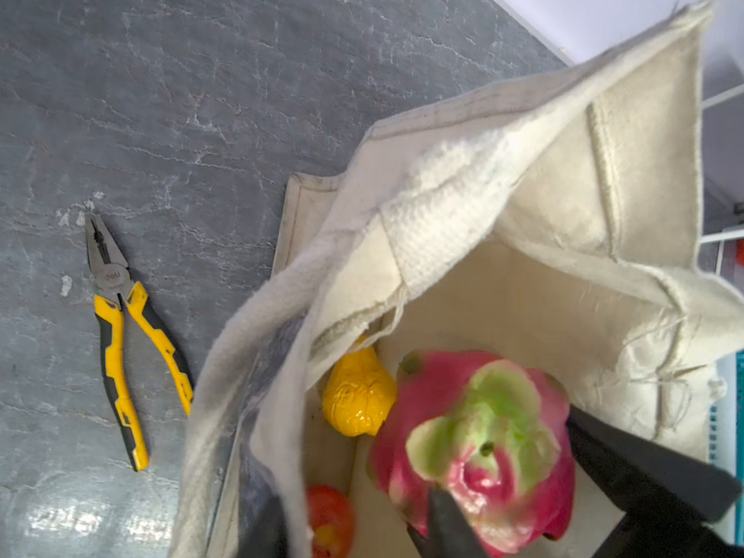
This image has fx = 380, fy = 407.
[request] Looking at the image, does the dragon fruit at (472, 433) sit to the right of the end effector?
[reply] Yes
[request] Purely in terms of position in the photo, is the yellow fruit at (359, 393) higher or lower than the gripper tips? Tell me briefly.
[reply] The yellow fruit at (359, 393) is higher in the photo.
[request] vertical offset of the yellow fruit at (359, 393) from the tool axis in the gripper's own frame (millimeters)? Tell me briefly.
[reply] The gripper should go 109 millimeters down.
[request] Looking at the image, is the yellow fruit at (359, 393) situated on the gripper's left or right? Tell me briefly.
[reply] The answer is right.
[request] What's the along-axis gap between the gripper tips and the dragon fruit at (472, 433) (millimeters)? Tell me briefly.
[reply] Roughly 44 millimeters ahead of the tips.
